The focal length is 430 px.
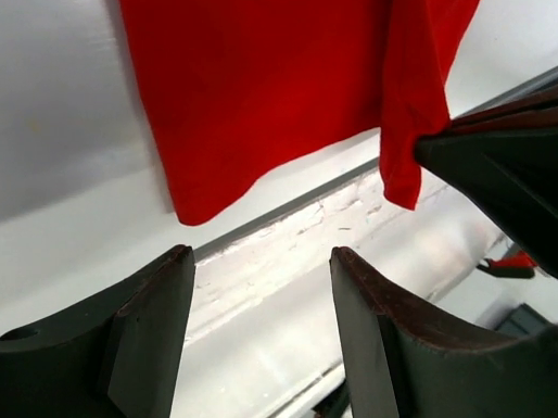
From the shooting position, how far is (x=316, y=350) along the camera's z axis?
0.56 m

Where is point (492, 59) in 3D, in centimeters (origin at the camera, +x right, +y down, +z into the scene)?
(16.5, -11.6, 32.4)

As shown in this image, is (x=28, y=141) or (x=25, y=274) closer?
(x=28, y=141)

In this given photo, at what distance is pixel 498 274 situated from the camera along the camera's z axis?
102.2 cm

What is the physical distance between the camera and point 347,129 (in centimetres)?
24.4

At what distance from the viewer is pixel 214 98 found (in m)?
0.16

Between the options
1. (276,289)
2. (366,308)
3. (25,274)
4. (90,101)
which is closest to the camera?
(366,308)

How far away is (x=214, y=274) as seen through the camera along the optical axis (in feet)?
0.84

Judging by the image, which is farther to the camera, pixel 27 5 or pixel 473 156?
pixel 473 156

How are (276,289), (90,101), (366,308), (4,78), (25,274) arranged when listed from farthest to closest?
(276,289), (25,274), (90,101), (4,78), (366,308)

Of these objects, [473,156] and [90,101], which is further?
[473,156]

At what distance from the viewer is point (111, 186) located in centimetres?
16.4

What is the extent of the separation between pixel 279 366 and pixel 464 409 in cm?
46.4

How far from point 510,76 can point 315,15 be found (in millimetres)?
287

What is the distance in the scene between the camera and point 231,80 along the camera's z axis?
0.533 ft

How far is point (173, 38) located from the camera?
0.446 feet

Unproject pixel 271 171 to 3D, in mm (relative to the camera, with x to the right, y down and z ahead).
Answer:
(-4, -20, 228)

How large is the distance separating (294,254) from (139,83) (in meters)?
0.19

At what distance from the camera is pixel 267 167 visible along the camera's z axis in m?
0.21

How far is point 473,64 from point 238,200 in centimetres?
20.9

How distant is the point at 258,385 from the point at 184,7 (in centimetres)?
44.6

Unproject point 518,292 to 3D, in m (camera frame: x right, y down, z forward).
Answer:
(1.575, 0.551, 2.782)

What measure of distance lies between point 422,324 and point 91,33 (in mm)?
118
